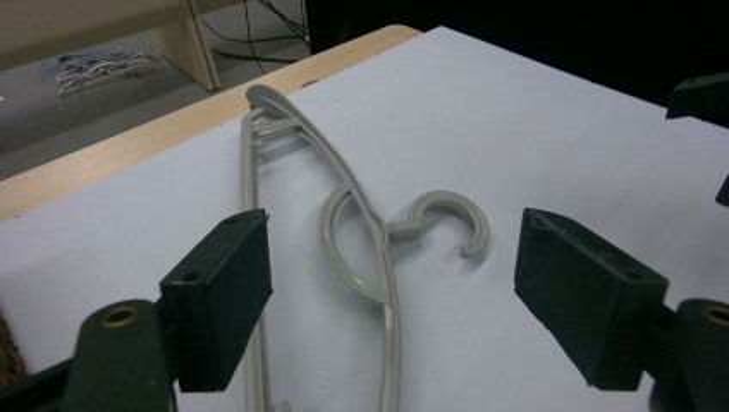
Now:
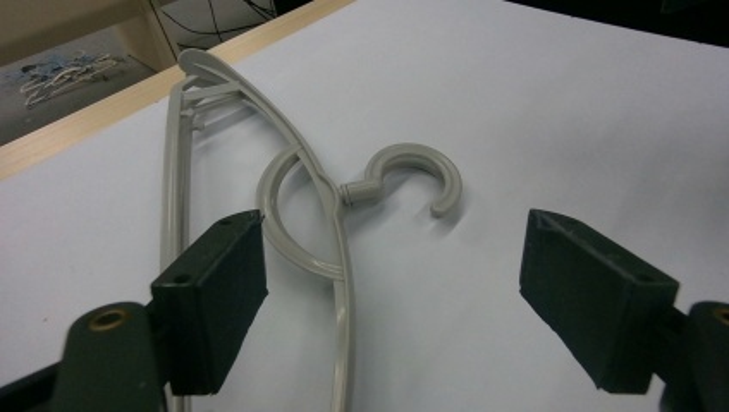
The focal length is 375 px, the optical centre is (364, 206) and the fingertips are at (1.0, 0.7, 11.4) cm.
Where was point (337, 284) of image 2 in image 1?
[387, 307]
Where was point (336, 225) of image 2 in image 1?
[385, 258]
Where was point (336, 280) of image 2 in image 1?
[385, 304]
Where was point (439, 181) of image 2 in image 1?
[469, 225]
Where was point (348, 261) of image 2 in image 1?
[394, 288]
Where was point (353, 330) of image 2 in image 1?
[400, 345]
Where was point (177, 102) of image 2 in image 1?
[249, 133]
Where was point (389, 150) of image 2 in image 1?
[429, 195]
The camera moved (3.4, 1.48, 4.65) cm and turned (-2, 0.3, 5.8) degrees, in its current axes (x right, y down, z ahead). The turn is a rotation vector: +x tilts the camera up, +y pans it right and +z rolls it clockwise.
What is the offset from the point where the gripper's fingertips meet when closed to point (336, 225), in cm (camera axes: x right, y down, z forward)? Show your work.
Same point in image 1: (385, 258)
Lens distortion: small
With the camera's turn undone = (385, 258) rotated by (2, -0.3, -5.8) degrees = (387, 242)
Disparity in x = 387 − 336 = 51 px
Pixels from centre = 387 − 364 = 23 px
Depth = (focal length × move right − pixels from centre × move ahead) / disparity = (375 × 3.4 − 23 × 4.65) / 51 = (1275 − 106.95) / 51 = 1168.05 / 51 = 22.9 cm
Right of the camera = (x − centre x) × depth / focal length = (336 − 364) × 22.9 / 375 = -1.7 cm
Down from the camera = (y − centre y) × depth / focal length = (225 − 206) × 22.9 / 375 = 1.2 cm
Offset = (right, down, depth) − fingertips = (-1.7, 1.2, 22.9) − (1.0, 0.7, 11.4) = (-2.7, 0.5, 11.5) cm
Between the fingers? no
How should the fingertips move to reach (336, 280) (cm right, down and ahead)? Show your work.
Same point in image 1: (385, 304)
Lens distortion: small
With the camera's turn undone = (385, 304) rotated by (2, -0.3, -5.8) degrees = (392, 288)
Disparity in x = 392 − 336 = 56 px
Pixels from centre = 392 − 364 = 28 px
Depth = (focal length × move right − pixels from centre × move ahead) / disparity = (375 × 3.4 − 28 × 4.65) / 56 = (1275 − 130.2) / 56 = 1144.8 / 56 = 20.4 cm
Right of the camera = (x − centre x) × depth / focal length = (336 − 364) × 20.4 / 375 = -1.5 cm
Down from the camera = (y − centre y) × depth / focal length = (280 − 206) × 20.4 / 375 = 4.0 cm
Offset = (right, down, depth) − fingertips = (-1.5, 4.0, 20.4) − (1.0, 0.7, 11.4) = (-2.5, 3.3, 9.0) cm
Between the fingers? no
